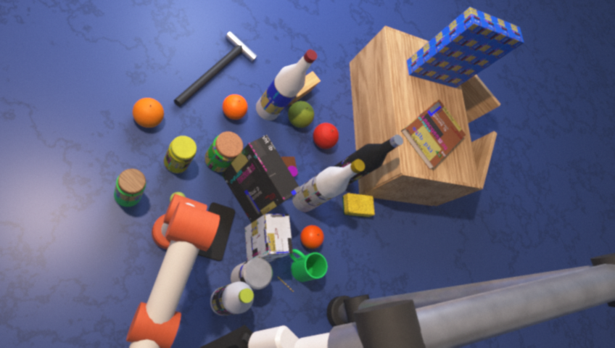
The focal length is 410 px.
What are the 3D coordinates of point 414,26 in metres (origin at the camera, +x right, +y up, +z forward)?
(0.459, 0.633, 1.771)

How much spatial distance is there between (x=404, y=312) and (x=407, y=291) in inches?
36.10

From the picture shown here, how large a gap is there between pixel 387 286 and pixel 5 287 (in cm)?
97.1

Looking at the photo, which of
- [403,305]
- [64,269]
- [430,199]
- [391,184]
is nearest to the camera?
[403,305]

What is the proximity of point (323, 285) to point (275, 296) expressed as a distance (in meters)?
0.150

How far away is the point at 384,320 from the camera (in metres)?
0.431

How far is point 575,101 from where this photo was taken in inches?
86.74

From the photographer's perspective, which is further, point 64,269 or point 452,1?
point 452,1

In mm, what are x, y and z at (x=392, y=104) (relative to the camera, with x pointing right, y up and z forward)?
(257, 211, 1242)

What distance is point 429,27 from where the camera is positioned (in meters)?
1.820

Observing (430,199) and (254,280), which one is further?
(430,199)

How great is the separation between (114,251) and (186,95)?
453 millimetres

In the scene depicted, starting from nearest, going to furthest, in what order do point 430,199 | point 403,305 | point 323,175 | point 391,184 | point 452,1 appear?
point 403,305, point 323,175, point 391,184, point 430,199, point 452,1

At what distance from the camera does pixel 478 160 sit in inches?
54.95

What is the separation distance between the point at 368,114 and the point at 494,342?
2.874ft

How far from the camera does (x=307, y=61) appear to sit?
3.403ft

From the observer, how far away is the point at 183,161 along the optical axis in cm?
101.1

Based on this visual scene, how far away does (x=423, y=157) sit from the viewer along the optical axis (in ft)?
3.981

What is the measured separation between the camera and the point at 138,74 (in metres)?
1.129

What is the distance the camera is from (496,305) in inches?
19.70

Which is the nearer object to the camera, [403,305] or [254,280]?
[403,305]

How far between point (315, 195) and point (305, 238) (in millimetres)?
128

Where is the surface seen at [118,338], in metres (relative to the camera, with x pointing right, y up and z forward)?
(-0.415, -0.361, 0.906)
